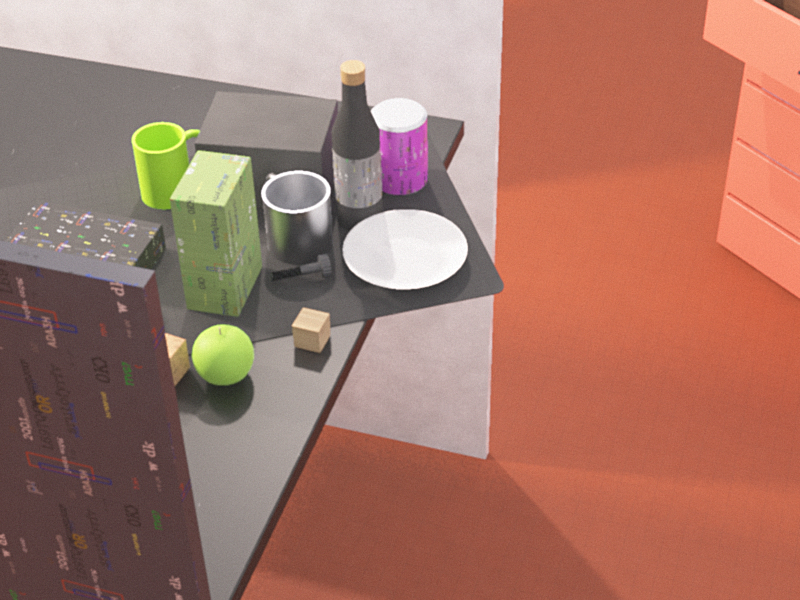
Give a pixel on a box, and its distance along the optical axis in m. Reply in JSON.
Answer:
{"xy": [217, 232], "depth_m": 1.661}

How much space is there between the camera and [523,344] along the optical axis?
2.965 metres

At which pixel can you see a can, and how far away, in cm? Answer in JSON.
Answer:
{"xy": [402, 146], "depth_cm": 186.1}

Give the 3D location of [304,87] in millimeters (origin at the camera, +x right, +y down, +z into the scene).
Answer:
(-152, -337, 2291)

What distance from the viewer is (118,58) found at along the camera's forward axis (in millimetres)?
2369

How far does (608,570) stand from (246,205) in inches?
45.06

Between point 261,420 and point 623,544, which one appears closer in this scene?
point 261,420

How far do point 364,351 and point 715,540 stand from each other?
0.715 metres

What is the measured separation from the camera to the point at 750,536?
8.464 feet

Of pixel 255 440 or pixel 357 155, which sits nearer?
pixel 255 440

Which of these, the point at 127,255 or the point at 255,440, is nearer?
the point at 255,440

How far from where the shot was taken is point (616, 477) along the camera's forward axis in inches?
105.91

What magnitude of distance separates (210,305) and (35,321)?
616mm

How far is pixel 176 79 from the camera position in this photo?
2145mm

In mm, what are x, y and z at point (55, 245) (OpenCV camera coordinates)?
(-428, -68, 1791)

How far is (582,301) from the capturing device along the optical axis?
3062 millimetres

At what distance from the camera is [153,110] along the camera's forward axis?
2.085 metres

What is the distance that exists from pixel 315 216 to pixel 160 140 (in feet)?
0.904

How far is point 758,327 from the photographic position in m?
2.991
